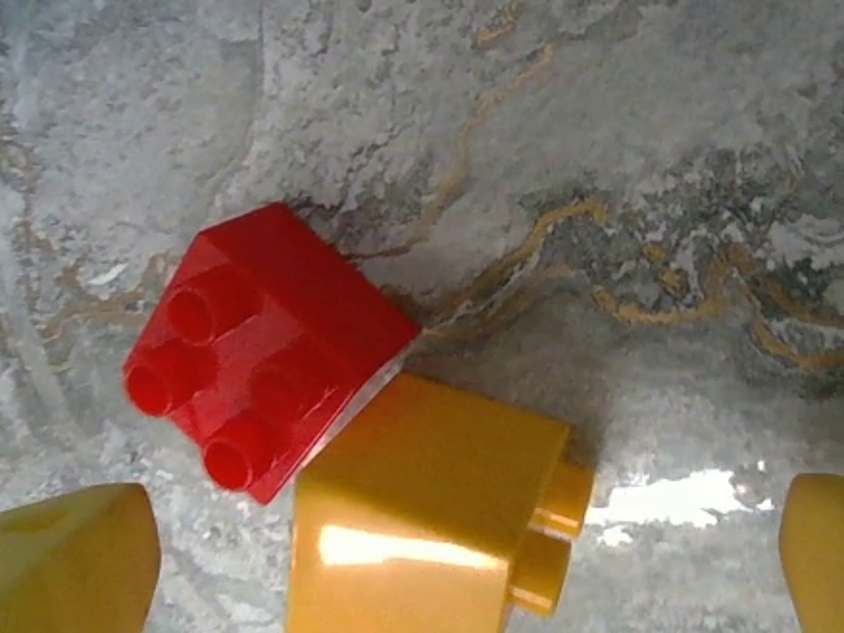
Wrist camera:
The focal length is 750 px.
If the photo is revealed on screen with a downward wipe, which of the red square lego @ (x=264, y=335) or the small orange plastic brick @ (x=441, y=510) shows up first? The red square lego
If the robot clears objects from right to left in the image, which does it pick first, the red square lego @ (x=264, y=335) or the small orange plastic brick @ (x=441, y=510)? The small orange plastic brick
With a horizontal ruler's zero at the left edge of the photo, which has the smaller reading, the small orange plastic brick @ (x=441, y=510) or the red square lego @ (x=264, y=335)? The red square lego
